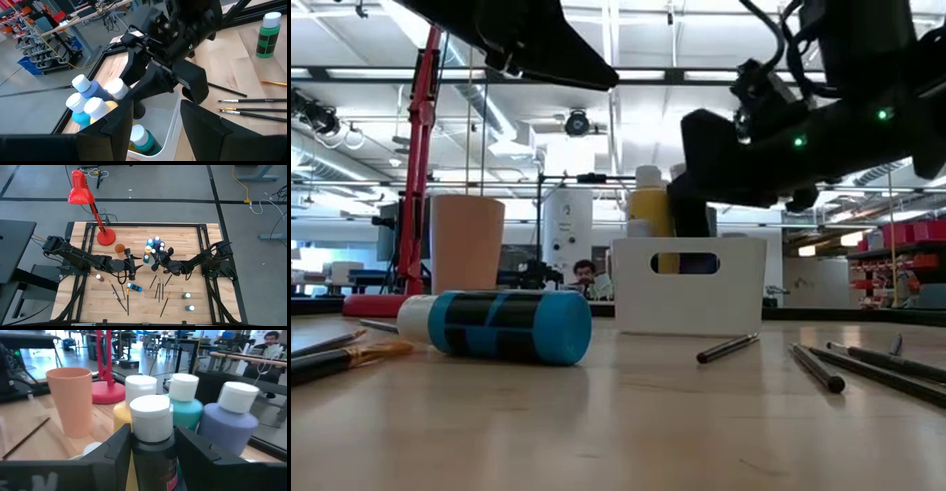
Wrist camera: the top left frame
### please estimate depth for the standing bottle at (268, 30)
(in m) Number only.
0.305

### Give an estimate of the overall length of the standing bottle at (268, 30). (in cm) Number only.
10.1

